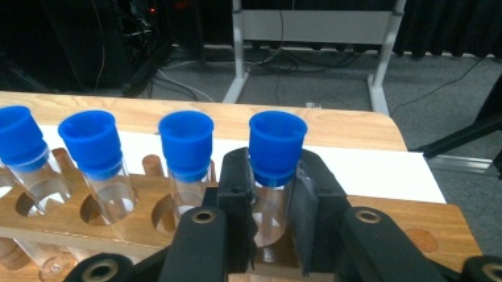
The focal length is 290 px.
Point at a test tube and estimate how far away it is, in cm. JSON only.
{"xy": [88, 135], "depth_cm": 9.0}
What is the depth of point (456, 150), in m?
1.178
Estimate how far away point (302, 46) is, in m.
1.935
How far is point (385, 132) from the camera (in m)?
0.312
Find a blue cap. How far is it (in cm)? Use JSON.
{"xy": [186, 128], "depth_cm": 8.8}
